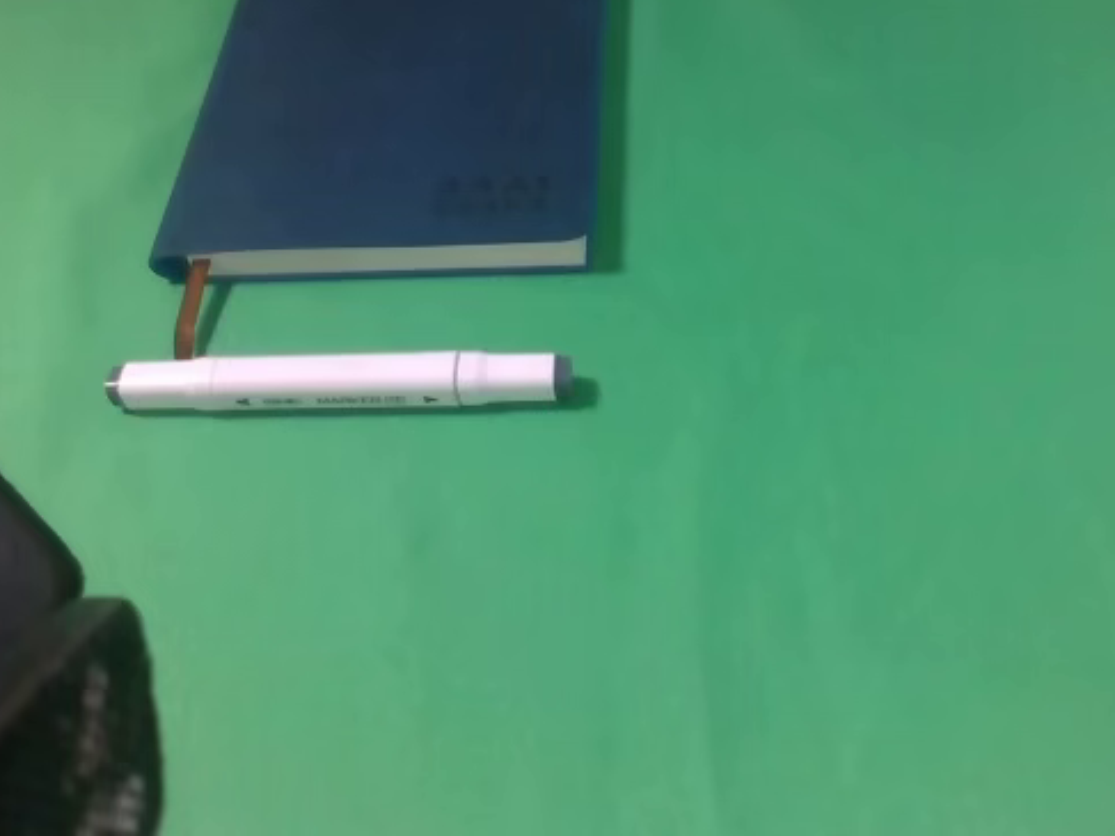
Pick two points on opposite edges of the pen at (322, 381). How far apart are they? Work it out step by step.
Physical span ≈ 15.3 cm
Edge pixels: (106, 385), (568, 377)
Span in the image = √((568 - 106)² + (385 - 377)²) = 462 px
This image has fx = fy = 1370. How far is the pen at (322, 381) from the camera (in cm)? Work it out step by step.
Depth = focal length × physical span / span in the image = 1370 × 15.3 / 462 = 45.4 cm
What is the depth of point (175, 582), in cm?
41.9
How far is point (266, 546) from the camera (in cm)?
42.6
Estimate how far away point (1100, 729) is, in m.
0.37
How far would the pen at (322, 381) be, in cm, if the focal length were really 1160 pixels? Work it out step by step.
Depth = focal length × physical span / span in the image = 1160 × 15.3 / 462 = 38.4 cm
